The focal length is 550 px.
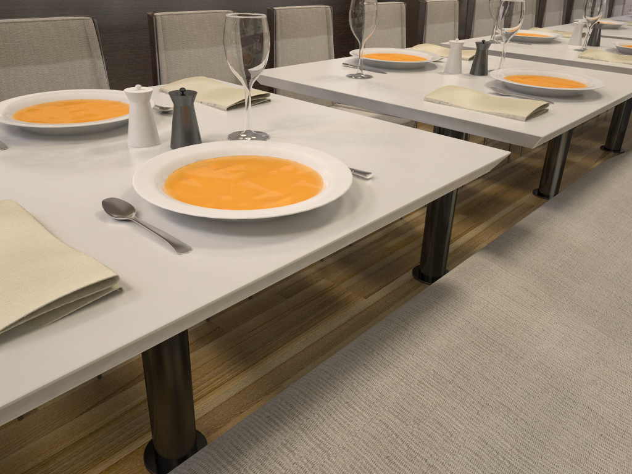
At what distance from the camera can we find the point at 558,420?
2.76ft

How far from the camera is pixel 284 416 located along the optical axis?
0.74 meters

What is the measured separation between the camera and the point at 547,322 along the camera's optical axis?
1029mm

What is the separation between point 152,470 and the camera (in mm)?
1257

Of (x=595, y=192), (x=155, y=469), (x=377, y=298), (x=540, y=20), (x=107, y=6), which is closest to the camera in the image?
(x=155, y=469)

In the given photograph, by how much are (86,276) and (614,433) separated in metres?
0.79

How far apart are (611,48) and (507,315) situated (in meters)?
2.06

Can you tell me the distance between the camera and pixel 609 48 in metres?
2.53

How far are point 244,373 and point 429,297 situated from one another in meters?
0.75

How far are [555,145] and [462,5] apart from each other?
75.9 inches

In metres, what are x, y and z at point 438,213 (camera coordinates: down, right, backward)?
(0.00, 0.44, -1.94)

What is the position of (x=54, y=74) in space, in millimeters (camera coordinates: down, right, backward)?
(-417, -785, -1638)

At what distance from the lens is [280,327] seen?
5.82 feet

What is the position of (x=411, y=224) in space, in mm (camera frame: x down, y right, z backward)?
(50, 440, -2506)

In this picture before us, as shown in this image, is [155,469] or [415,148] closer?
[415,148]

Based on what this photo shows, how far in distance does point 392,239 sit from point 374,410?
161 centimetres

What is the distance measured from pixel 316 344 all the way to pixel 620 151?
2.89 meters

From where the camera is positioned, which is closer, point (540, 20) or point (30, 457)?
point (30, 457)

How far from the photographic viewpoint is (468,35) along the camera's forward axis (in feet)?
11.4

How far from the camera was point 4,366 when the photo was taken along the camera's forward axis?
0.46 metres

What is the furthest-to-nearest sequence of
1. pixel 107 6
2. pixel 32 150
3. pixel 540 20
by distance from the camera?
pixel 540 20, pixel 107 6, pixel 32 150

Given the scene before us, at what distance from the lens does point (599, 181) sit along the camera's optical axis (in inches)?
64.0

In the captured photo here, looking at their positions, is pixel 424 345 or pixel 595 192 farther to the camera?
pixel 595 192
